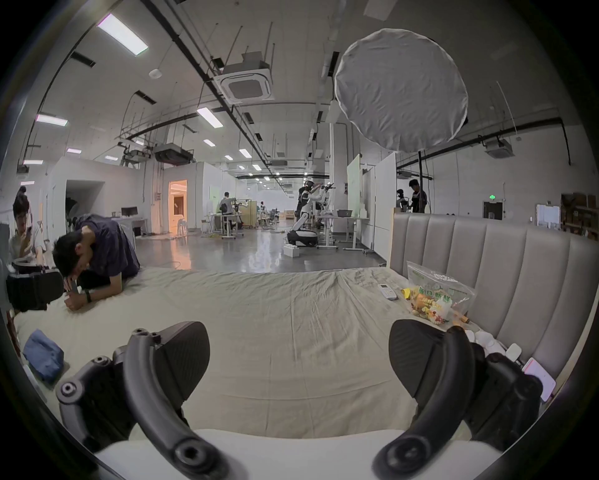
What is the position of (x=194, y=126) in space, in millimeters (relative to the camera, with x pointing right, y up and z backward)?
(-4237, 4596, -5366)

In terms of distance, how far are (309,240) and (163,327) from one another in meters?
3.744

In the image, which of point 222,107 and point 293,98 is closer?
point 222,107

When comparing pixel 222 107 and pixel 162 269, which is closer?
pixel 162 269

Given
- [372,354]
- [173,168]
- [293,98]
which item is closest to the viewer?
[372,354]

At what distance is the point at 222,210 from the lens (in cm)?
589.0

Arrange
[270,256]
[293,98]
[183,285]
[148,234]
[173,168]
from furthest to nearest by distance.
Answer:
[173,168] → [148,234] → [293,98] → [270,256] → [183,285]

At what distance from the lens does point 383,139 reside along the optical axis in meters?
0.989

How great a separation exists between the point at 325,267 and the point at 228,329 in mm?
2323

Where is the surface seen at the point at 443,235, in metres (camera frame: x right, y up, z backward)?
(0.587, 0.017, -0.567)

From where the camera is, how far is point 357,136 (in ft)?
18.301

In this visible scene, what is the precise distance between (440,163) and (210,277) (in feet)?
31.521

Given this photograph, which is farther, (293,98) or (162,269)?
(293,98)

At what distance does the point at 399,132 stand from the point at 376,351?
1.188 m

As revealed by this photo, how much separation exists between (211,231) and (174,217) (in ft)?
6.645

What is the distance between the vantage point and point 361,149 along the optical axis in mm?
5779

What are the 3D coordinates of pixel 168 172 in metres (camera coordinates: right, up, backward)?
(-5.756, 2.933, -6.008)

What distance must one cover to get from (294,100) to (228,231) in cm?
515.8

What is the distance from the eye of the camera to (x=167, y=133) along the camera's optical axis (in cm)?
499.1

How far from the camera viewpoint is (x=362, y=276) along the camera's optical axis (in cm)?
92.7

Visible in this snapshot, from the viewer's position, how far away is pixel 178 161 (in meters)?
5.706

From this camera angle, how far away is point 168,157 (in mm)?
5066

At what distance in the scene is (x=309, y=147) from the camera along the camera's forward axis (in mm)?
7103
